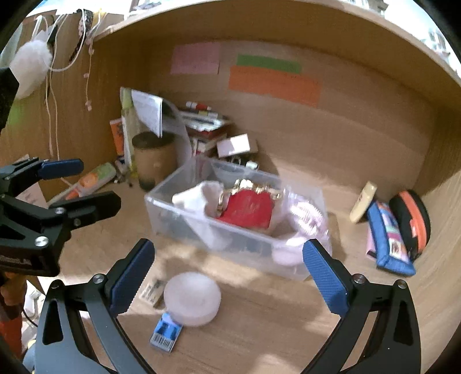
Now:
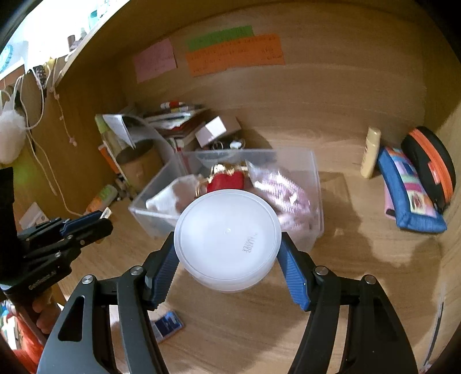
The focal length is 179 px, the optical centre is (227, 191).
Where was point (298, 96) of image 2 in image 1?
[317, 139]
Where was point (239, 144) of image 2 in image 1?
[255, 165]
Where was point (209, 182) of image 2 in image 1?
[232, 193]
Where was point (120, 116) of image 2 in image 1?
[160, 99]
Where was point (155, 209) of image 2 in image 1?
[181, 206]
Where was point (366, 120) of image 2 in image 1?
[366, 175]
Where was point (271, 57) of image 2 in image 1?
[307, 98]
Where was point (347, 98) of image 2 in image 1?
[356, 152]
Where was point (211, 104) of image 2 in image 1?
[237, 119]
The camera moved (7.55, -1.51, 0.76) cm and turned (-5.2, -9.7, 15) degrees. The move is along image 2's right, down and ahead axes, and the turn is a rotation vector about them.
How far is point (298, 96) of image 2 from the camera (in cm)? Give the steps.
Same point in image 1: (317, 139)
Lens distortion: too large to triangulate
Depth ≈ 28.8 cm
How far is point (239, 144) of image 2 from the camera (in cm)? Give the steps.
Same point in image 1: (255, 165)
Lens distortion: small
Without the rotation = (255, 165) rotated by (5.2, 9.7, -15) degrees = (277, 136)
Disparity in x = 277 - 239 = 38 px
Pixels from centre = 277 - 227 = 50 px
Depth = (focal length · move right - pixels from centre · move ahead) / disparity = (179 · 7.55 - 50 · 0.76) / 38 = (1351.45 - 38) / 38 = 1313.45 / 38 = 34.6 cm
